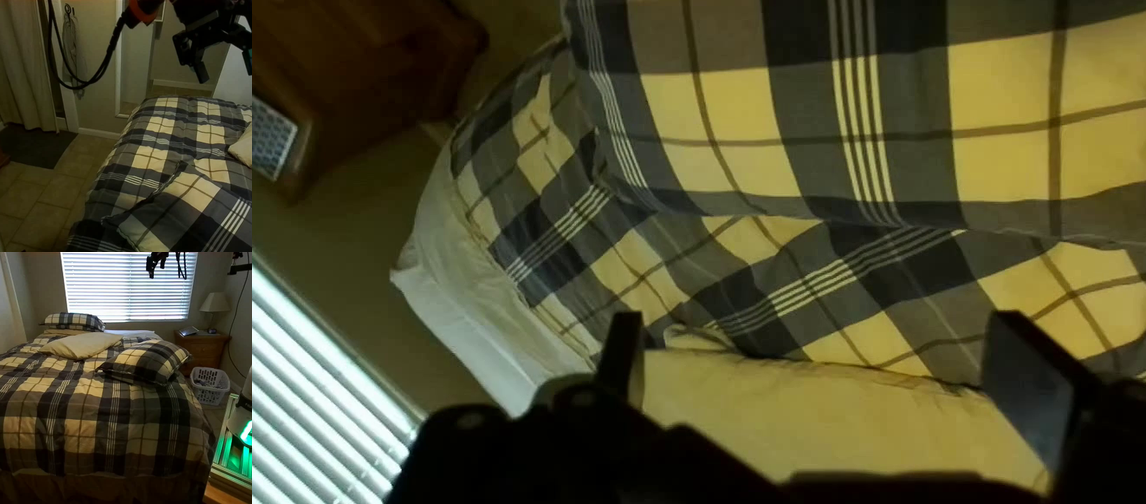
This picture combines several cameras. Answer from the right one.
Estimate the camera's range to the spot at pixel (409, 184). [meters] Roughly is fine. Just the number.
2.07
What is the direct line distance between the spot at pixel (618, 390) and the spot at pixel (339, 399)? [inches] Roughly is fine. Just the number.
73
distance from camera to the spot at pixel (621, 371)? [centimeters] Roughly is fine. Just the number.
13
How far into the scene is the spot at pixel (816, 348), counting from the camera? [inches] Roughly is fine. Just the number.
39
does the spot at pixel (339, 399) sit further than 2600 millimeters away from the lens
No
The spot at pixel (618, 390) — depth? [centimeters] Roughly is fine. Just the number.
12
